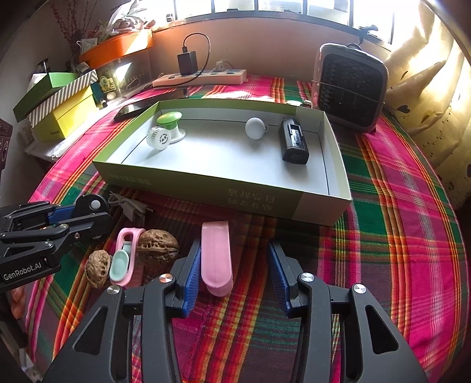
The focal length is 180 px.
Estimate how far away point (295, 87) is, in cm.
36.8
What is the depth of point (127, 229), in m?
0.12
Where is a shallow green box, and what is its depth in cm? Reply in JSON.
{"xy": [205, 191], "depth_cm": 13.6}
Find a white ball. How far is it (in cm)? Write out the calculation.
Pixel: (255, 128)
Edges: (247, 136), (262, 121)
Apparent size = sqrt((262 - 247)^2 + (136 - 121)^2) = 21 px
Actual size ≈ 2.4 cm
Distance = focal length * actual size / apparent size = 180 * 2.4 / 21 = 20.6 cm
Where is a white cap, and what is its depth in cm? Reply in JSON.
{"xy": [159, 138], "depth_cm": 19.0}
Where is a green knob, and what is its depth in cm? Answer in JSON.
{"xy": [169, 119], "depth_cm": 19.4}
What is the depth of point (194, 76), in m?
0.37
